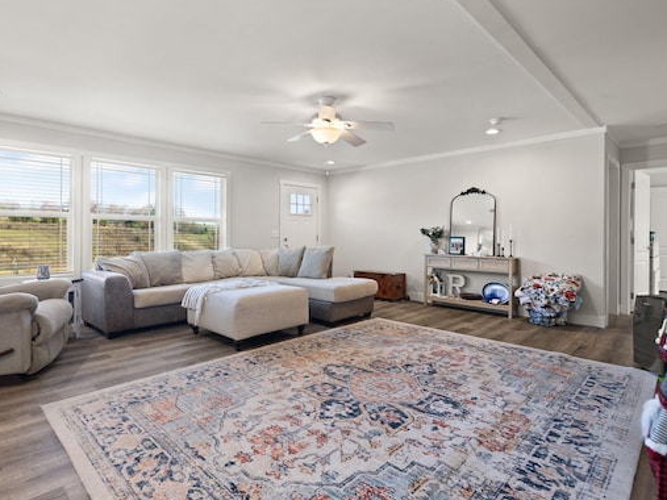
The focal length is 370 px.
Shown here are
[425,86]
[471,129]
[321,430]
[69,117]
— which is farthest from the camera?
[471,129]

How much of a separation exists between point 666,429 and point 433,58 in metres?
2.56

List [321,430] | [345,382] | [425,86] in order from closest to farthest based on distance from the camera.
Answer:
1. [321,430]
2. [345,382]
3. [425,86]

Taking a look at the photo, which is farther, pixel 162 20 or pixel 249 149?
pixel 249 149

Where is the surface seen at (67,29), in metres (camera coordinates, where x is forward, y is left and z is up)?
(2.29, 1.74, 1.44)

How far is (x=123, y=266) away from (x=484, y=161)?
5.21 m

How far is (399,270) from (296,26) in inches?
196

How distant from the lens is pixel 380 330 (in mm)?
4315

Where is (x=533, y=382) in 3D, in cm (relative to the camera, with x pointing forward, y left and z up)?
(287, -147, -98)

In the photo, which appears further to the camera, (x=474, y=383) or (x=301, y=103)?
(x=301, y=103)

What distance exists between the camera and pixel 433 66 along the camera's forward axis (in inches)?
115

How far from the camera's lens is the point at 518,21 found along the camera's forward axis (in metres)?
2.35

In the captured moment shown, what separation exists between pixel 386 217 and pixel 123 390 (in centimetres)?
523

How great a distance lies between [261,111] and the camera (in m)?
3.90

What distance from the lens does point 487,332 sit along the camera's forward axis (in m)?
4.39

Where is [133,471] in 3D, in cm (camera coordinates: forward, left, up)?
(169, 93, -102)

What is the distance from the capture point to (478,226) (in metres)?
5.78

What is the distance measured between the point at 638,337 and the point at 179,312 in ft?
14.9

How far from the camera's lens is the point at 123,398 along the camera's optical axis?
7.95 ft

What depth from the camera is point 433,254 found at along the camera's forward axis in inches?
234

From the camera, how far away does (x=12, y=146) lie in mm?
3969

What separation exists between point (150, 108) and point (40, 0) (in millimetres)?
1806
